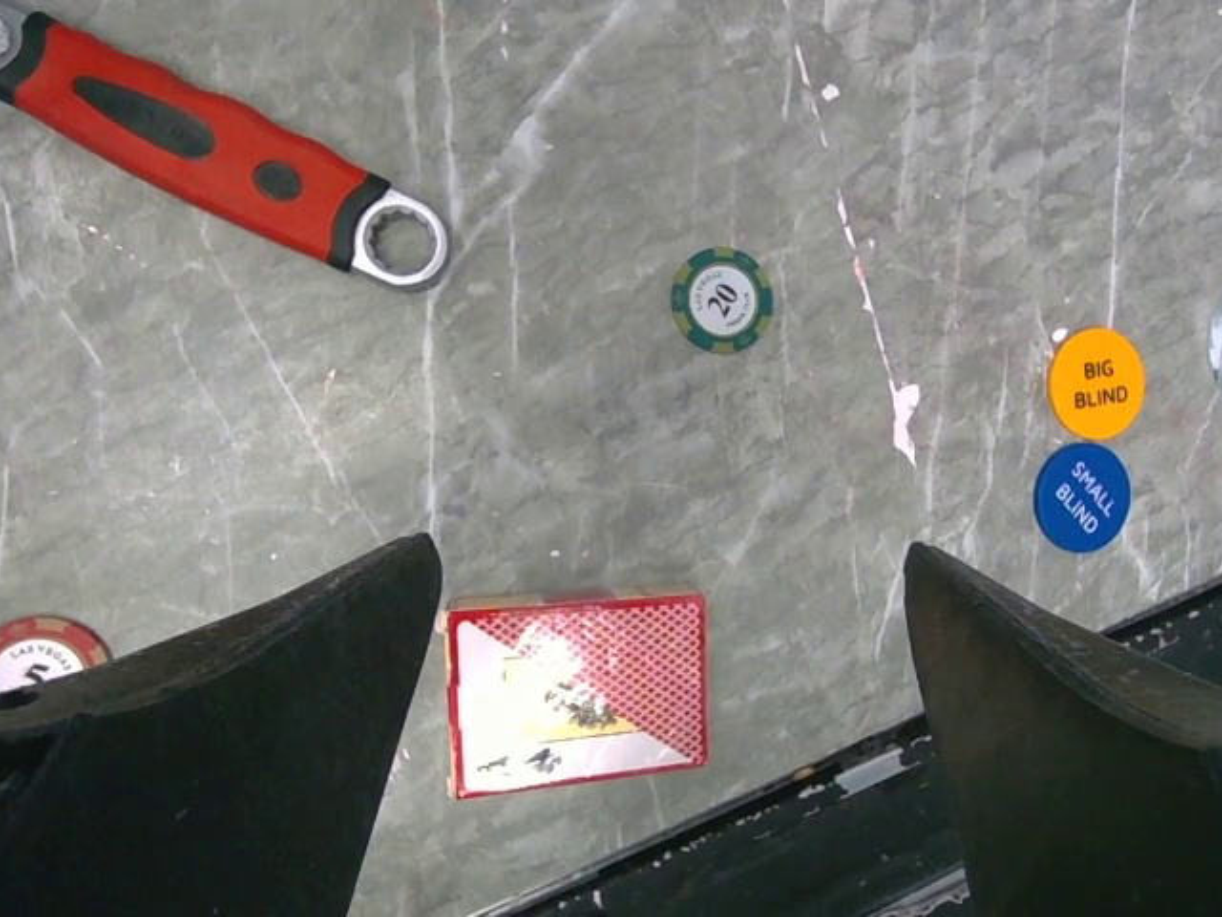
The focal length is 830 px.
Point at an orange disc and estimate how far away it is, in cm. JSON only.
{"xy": [1096, 383], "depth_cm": 36.2}
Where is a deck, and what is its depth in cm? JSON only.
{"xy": [575, 692], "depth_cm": 28.8}
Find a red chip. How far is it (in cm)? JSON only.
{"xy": [31, 656], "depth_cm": 26.0}
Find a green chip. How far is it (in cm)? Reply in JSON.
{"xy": [722, 300], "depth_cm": 31.6}
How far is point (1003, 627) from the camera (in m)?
0.10
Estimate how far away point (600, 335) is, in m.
0.30
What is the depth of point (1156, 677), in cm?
8.6
